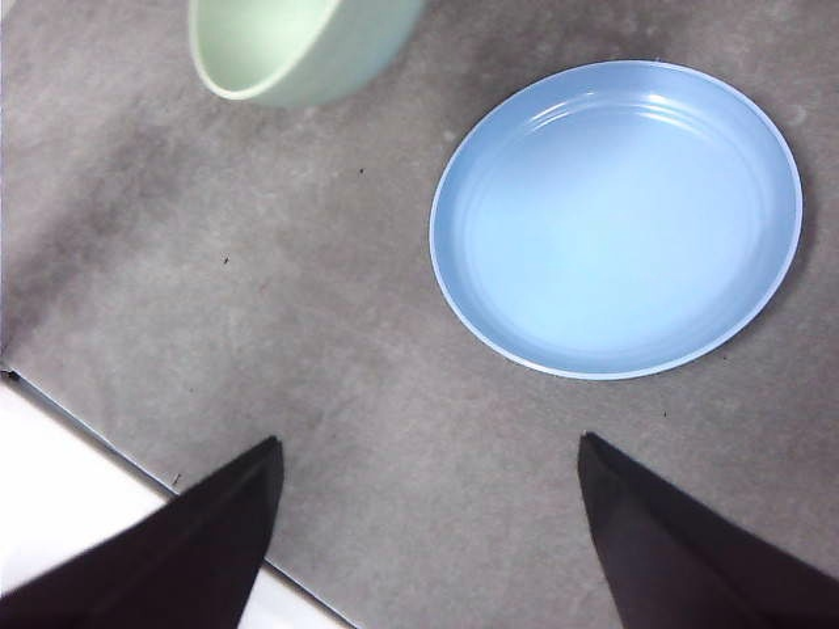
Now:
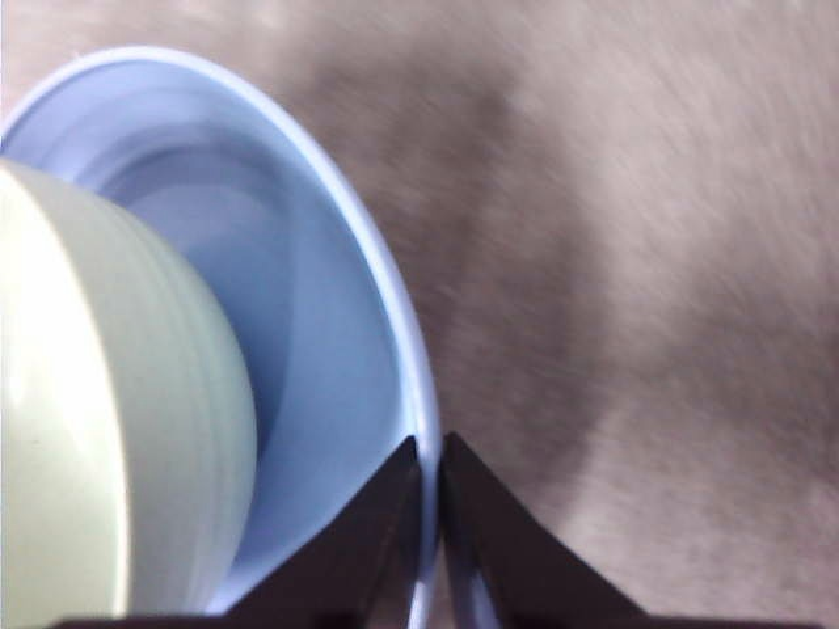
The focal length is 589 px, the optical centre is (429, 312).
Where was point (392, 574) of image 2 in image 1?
on the gripper
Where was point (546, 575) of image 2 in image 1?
on the gripper
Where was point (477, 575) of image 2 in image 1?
on the gripper
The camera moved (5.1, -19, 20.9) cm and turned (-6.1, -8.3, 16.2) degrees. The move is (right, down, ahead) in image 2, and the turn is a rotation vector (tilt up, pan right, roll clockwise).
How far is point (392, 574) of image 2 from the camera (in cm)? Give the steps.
Same point in image 1: it moves with the camera, so can't triangulate
Depth by eye ≈ 8.3 cm
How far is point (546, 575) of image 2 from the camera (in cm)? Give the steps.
Same point in image 1: it moves with the camera, so can't triangulate
Depth by eye ≈ 7.3 cm
